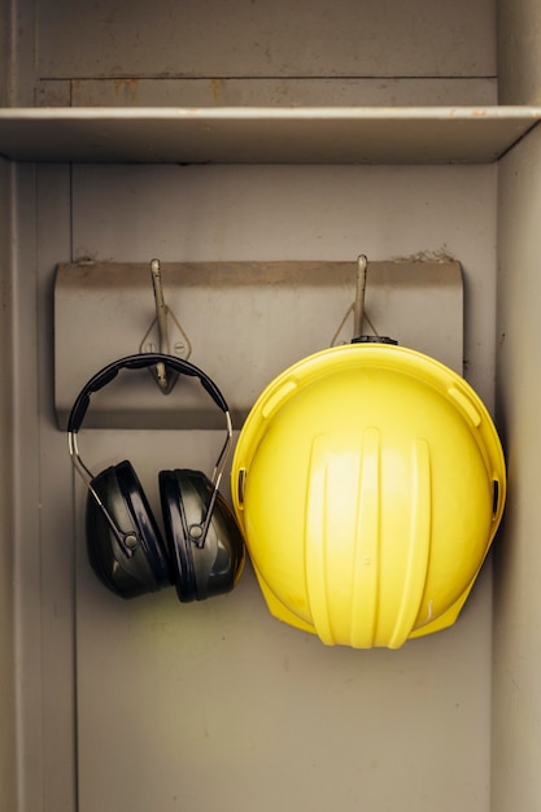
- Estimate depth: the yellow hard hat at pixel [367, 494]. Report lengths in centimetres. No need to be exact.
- 102 centimetres.
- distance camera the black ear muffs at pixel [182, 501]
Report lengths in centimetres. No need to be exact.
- 108 centimetres.
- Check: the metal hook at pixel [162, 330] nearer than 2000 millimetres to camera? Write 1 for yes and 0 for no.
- 1
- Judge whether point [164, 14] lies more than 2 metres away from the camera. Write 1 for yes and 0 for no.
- 0
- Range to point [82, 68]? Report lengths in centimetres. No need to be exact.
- 119 centimetres.
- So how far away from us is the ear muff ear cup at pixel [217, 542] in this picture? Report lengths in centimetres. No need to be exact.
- 108 centimetres.
